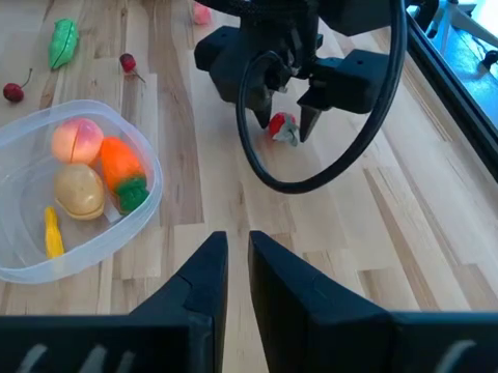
[INFO] the carrot near (x=123, y=171) physical width: 4 centimetres
